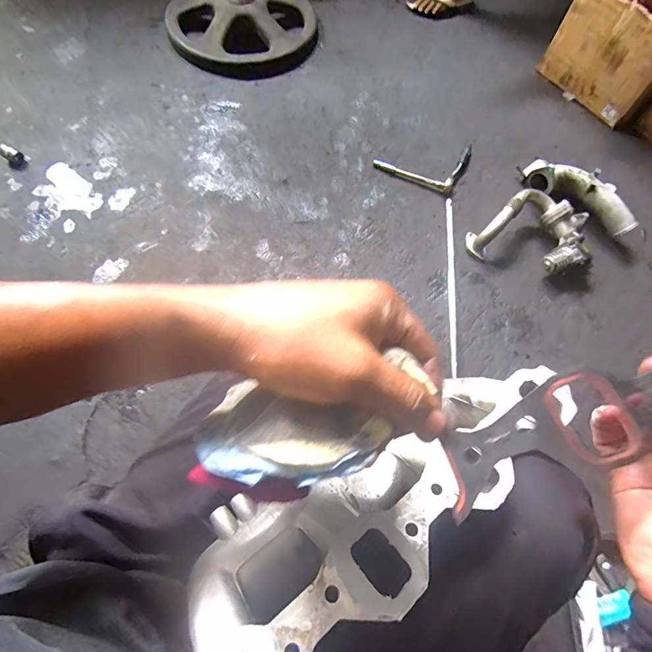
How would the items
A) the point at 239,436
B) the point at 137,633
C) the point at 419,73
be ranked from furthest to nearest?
the point at 419,73, the point at 137,633, the point at 239,436

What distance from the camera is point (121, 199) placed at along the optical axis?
1011mm

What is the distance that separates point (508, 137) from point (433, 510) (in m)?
1.255

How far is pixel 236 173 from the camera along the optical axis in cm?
106.1

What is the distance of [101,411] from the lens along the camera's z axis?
30.94 inches

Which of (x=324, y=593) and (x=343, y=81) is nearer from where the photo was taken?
(x=324, y=593)

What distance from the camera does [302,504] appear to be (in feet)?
1.074

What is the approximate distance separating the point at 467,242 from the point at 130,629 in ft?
3.181

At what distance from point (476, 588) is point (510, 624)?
0.143 feet

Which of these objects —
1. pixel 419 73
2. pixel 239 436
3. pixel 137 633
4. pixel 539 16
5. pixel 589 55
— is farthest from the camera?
pixel 539 16

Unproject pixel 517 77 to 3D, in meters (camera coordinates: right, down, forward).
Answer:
(0.650, -0.842, 1.332)

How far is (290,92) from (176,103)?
1.133 feet

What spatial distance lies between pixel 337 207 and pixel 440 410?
879 mm

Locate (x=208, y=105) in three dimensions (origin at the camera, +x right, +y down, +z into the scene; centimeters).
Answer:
(-34.5, -64.9, 115.4)

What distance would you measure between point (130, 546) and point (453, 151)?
1203mm

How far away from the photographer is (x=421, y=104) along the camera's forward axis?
1257mm

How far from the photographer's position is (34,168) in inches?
40.30

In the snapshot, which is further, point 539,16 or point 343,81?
point 539,16

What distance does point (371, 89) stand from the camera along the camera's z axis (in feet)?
4.066

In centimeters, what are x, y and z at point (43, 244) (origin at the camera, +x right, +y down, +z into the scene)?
(-67.3, -19.5, 93.7)

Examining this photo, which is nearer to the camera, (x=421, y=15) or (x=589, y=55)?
(x=589, y=55)

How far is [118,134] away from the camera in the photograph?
1136mm

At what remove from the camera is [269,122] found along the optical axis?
116.4 cm
